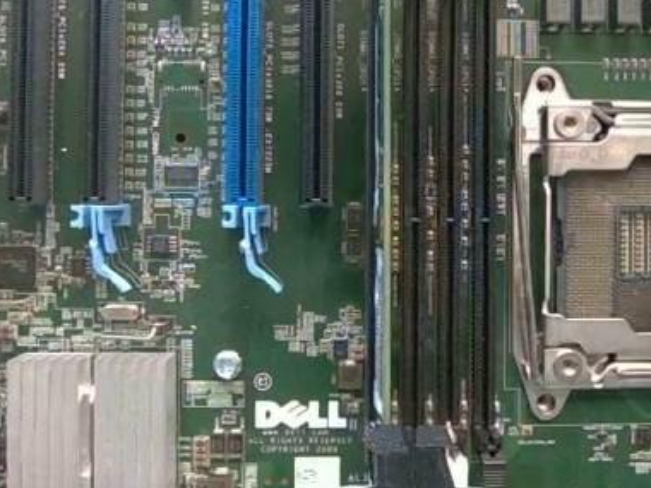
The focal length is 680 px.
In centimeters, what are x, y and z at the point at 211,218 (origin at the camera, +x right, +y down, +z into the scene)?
(-3.3, -0.8, 20.2)

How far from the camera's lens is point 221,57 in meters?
0.200

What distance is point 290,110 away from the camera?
0.654 ft

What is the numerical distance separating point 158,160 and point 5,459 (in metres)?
0.098

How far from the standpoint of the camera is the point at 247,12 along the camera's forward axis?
0.192 metres

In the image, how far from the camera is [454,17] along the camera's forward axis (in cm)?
19.3

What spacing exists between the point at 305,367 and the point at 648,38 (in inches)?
5.64

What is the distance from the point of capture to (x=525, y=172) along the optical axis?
19.5cm

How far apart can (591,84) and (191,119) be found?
0.396ft

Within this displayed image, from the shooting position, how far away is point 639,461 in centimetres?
20.1

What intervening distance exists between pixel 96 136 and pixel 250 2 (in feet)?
0.191

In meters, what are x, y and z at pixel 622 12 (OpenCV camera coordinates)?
(0.088, -0.068, 0.189)

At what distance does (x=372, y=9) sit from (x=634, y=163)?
0.296 ft

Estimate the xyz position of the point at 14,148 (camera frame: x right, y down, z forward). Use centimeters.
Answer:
(-8.8, -2.7, 19.5)

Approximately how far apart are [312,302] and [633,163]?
0.340ft

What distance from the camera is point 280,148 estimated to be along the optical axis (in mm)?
200

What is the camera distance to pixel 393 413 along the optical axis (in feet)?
0.648

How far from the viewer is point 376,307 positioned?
188mm
